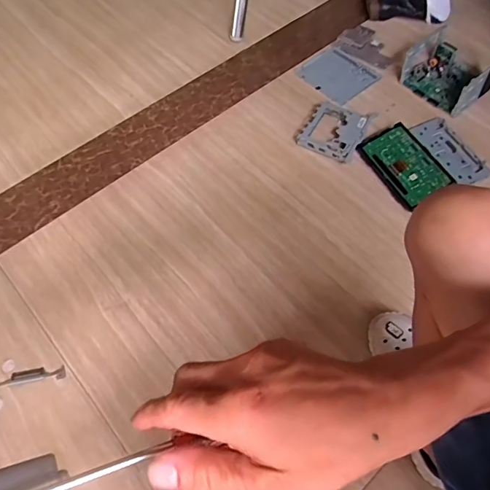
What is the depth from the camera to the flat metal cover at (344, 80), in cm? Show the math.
Opposite edges: (298, 72), (380, 78)
Actual span across the line of sight ≈ 22.1 cm
Span in the image = sqrt((380 - 298)^2 + (78 - 72)^2) = 82 px
Focal length ≈ 440 px
Distance = focal length * actual span / span in the image = 440 * 22.1 / 82 = 118.6 cm
